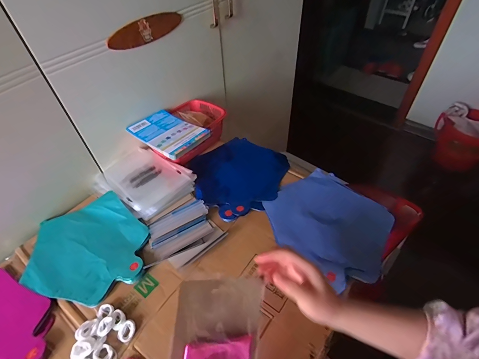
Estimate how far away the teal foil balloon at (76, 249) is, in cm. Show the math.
Edge pixels: (22, 272), (142, 272)
Real span ≈ 23.3 cm
Span in pixels = 142 - 22 = 120 px
Focal length ≈ 270 px
Distance from the camera = focal length * real span / span in pixels = 270 * 23.3 / 120 = 52.4 cm
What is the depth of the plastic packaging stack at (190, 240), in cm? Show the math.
Edge pixels: (144, 267), (225, 232)
Real span ≈ 17.4 cm
Span in pixels = sqrt((225 - 144)^2 + (267 - 232)^2) = 88 px
Distance from the camera = focal length * real span / span in pixels = 270 * 17.4 / 88 = 53.4 cm
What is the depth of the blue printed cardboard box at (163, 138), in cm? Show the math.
Edge pixels: (126, 128), (210, 134)
Real span ≈ 19.8 cm
Span in pixels = sqrt((210 - 126)^2 + (134 - 128)^2) = 84 px
Distance from the camera = focal length * real span / span in pixels = 270 * 19.8 / 84 = 63.6 cm
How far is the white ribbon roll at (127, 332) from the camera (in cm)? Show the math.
Edge pixels: (126, 320), (126, 343)
Real span ≈ 3.6 cm
Span in pixels = 343 - 320 = 23 px
Distance from the camera = focal length * real span / span in pixels = 270 * 3.6 / 23 = 42.3 cm
